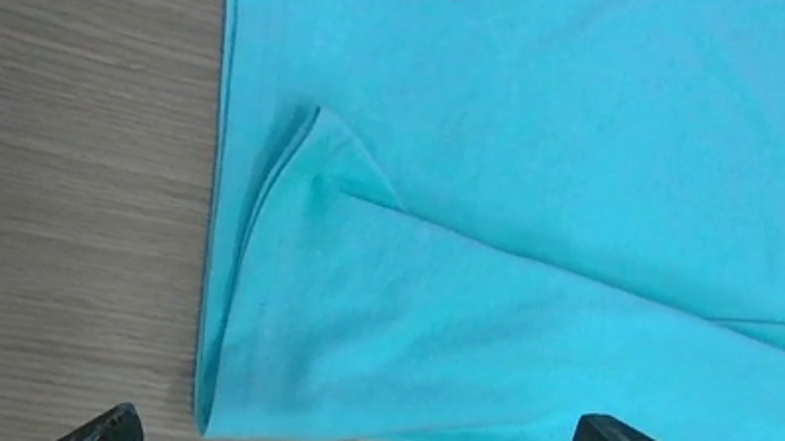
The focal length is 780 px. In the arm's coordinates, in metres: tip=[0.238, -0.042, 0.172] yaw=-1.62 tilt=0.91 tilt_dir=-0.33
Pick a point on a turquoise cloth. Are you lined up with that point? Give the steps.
Turquoise cloth: pixel (628, 132)
Spot straight below the gripper: (234, 367)
Gap right in the image ≈ 0.180 m
Gap up in the image ≈ 0.103 m
Image right, in the arm's axes = (cos(yaw), sin(yaw)) = (cos(-1.62), sin(-1.62)) = (-0.049, -0.999)
Image up, in the arm's axes = (-sin(yaw), cos(yaw)) = (0.999, -0.049)
Move = gap right · image right + gap up · image up = 0.180 · (-0.049, -0.999) + 0.103 · (0.999, -0.049) = (0.094, -0.185) m
New position = tip + move = (0.238, -0.042) + (0.094, -0.185) = (0.332, -0.227) m
Distance to move = √(0.094² + (-0.185)²) = 0.208 m
Lined up (within 0.02 m)? 0.208 ≥ 0.02, so no
